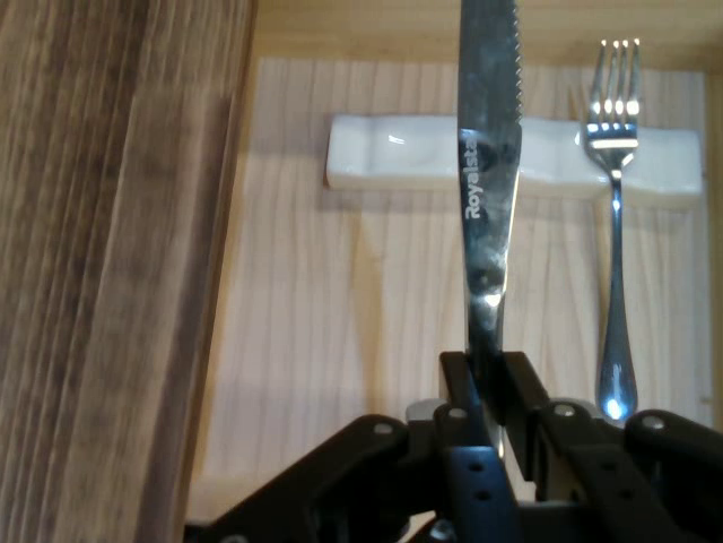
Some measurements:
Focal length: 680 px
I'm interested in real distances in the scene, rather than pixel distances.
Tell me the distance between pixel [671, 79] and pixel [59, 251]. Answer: around 360 millimeters
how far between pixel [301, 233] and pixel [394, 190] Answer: around 63 millimeters
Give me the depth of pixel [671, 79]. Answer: around 420 millimeters
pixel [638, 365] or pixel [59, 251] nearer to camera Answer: pixel [59, 251]
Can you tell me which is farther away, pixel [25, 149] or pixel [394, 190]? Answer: pixel [394, 190]
